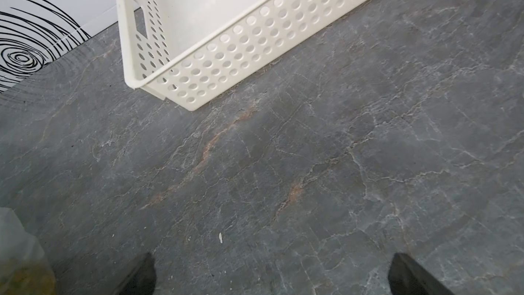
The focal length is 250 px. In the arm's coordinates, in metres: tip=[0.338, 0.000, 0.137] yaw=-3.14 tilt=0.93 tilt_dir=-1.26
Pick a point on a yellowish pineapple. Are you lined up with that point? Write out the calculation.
Yellowish pineapple: at (14, 291)
Spot straight below the gripper: (331, 251)
Error right in the picture ≈ -0.310 m
Error up in the picture ≈ -0.041 m
Picture right, in the arm's axes = (cos(yaw), sin(yaw)) = (cos(-3.14), sin(-3.14)) = (-1.000, -0.002)
Picture up, in the arm's axes = (-sin(yaw), cos(yaw)) = (0.002, -1.000)
Move = error right × picture right + error up × picture up = -0.310 × (-1.000, -0.002) + (-0.041) × (0.002, -1.000) = (0.310, 0.042) m
New position = tip + move = (0.338, 0.000) + (0.310, 0.042) = (0.648, 0.042) m
Distance to move = √(0.310² + 0.042²) = 0.313 m
Lined up (within 0.02 m)? 0.313 ≥ 0.02, so no
